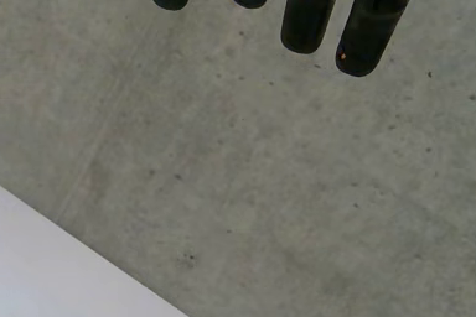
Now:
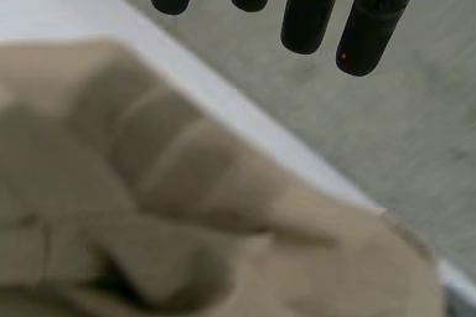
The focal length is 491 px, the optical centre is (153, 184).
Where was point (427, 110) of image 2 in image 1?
[291, 286]
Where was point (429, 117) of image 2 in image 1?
[294, 291]
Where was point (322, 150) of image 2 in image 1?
out of view
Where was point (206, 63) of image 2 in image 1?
[105, 256]
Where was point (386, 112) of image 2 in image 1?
[259, 289]
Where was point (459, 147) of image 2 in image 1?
[322, 315]
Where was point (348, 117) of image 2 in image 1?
[231, 295]
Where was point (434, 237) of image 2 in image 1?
out of view
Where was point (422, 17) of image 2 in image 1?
[272, 214]
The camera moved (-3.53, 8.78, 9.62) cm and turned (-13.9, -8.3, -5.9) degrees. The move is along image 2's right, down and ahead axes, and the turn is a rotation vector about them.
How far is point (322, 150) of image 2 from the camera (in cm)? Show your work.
In image 1: out of view, so can't triangulate
Estimated depth ≈ 62.3 cm
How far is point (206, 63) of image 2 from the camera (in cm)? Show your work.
In image 1: (105, 256)
Lens distortion: small
Without the rotation = (105, 256) rotated by (13.9, 8.3, 5.9) degrees = (176, 135)
Disparity in y = 135 − 63 = 72 px
Pixels from centre = 135 − 184 = -49 px
Depth = (focal length × move down − pixels from centre × move ahead) / disparity = (491 × 8.78 − (-49) × 9.62) / 72 = (4310.98 − (-471.38)) / 72 = 4782.36 / 72 = 66.4 cm
